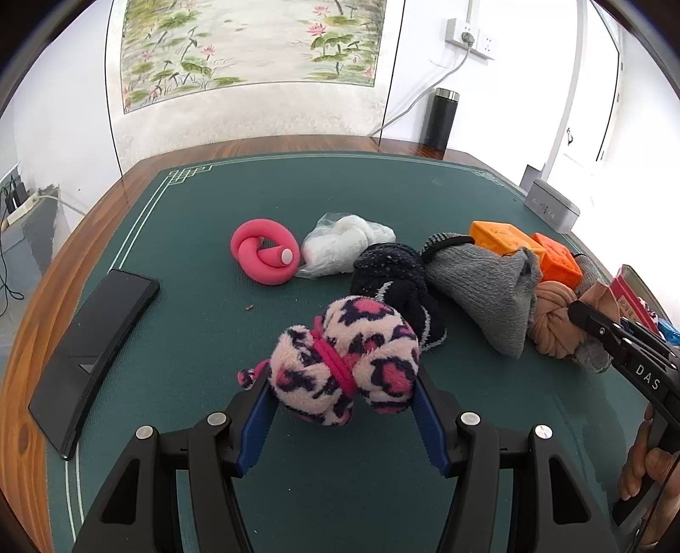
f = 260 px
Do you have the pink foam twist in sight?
Yes.
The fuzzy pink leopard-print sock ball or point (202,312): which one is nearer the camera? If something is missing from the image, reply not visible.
The fuzzy pink leopard-print sock ball.
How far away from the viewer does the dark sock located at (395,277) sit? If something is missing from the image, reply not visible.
Close to 6.4 in.
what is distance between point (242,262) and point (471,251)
They're about 6.7 in apart.
